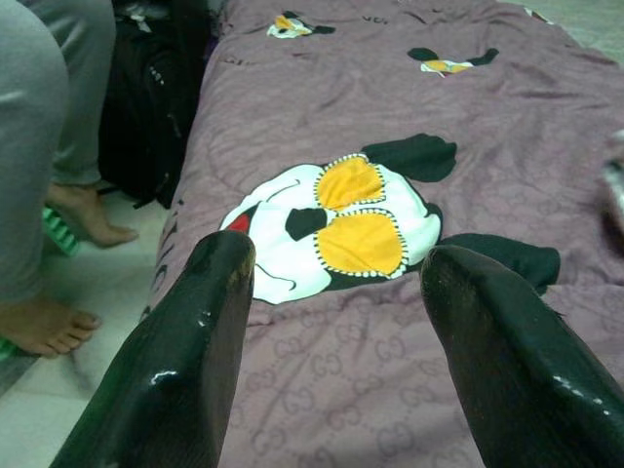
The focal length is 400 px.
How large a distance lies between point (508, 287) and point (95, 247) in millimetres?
1056

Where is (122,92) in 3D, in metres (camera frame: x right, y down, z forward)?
(-0.425, -0.311, 0.879)

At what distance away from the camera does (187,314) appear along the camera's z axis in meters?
0.07

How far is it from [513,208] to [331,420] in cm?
24.0

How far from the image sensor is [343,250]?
30.2 cm

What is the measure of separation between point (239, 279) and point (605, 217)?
334 mm

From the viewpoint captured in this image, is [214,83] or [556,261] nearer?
[556,261]

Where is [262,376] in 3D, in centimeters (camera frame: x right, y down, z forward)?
(-2.8, 7.8, 21.5)

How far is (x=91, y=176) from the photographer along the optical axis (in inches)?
33.38

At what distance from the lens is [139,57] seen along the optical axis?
90.6 cm

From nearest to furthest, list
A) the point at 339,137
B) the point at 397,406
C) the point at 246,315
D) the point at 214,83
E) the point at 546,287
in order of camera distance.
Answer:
the point at 246,315 < the point at 397,406 < the point at 546,287 < the point at 339,137 < the point at 214,83

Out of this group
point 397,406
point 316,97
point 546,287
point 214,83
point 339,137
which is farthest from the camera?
point 214,83

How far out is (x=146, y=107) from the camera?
3.007ft

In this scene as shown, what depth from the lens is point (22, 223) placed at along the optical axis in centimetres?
55.5

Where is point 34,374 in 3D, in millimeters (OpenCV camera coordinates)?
(-523, 266, 743)

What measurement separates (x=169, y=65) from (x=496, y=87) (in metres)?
0.79

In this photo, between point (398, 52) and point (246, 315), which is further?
point (398, 52)

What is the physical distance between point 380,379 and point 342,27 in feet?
2.47

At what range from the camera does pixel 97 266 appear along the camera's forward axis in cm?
91.7

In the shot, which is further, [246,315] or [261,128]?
[261,128]

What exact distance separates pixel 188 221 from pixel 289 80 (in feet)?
1.08

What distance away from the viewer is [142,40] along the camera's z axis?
3.063ft

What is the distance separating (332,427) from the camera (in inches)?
7.39
